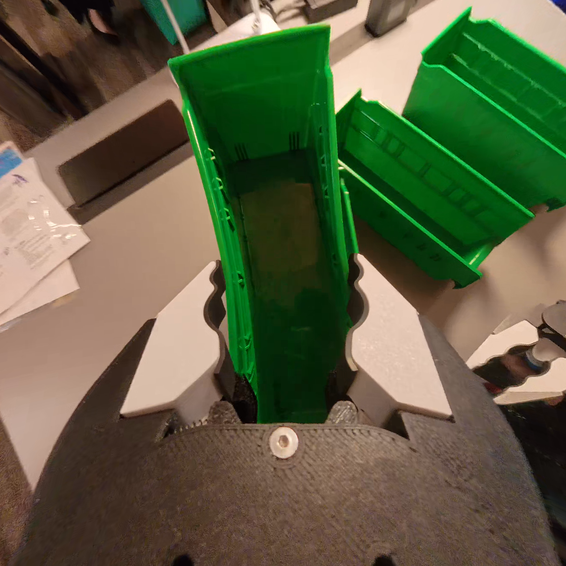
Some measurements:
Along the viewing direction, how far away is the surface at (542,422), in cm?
34.0 cm
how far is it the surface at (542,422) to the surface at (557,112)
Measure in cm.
44.7 cm
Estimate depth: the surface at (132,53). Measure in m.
1.497 m
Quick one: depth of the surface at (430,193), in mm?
365 mm
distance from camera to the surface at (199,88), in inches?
6.1 in
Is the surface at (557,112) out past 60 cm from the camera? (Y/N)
N
